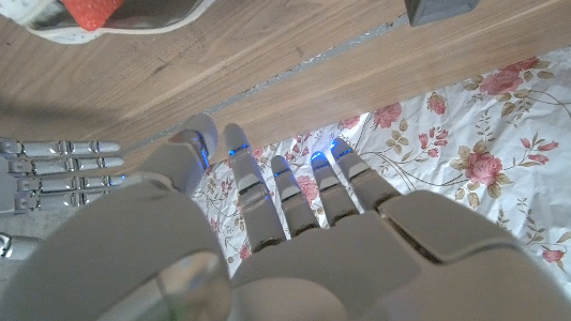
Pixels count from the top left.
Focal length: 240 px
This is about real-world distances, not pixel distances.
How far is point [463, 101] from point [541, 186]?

0.185 meters

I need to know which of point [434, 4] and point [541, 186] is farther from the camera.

point [541, 186]

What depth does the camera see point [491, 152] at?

0.407 meters

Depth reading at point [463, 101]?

0.452 meters

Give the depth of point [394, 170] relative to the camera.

0.496 meters

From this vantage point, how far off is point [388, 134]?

0.518 meters

